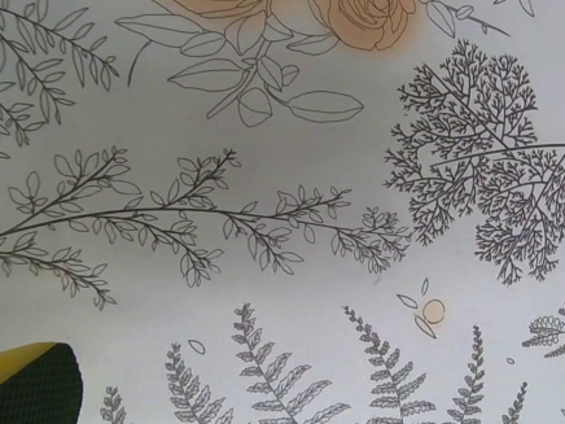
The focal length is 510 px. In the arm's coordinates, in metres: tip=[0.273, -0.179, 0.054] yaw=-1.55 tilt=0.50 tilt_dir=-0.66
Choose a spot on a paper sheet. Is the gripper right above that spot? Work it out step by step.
Paper sheet: pixel (319, 144)
Where the gripper would land: (271, 298)
Error right in the image ≈ 0.014 m
Error up in the image ≈ 0.041 m
Image right, in the arm's axes = (cos(yaw), sin(yaw)) = (cos(-1.55), sin(-1.55)) = (0.021, -1.000)
Image up, in the arm's axes = (-sin(yaw), cos(yaw)) = (1.000, 0.021)
Move = error right * image right + error up * image up = 0.014 * (0.021, -1.000) + 0.041 * (1.000, 0.021) = (0.041, -0.013) m
New position = tip + move = (0.273, -0.179) + (0.041, -0.013) = (0.314, -0.192) m
Length of the move = sqrt(0.041^2 + (-0.013)^2) = 0.043 m
Lined up (within 0.02 m)? 0.043 >= 0.02, so no
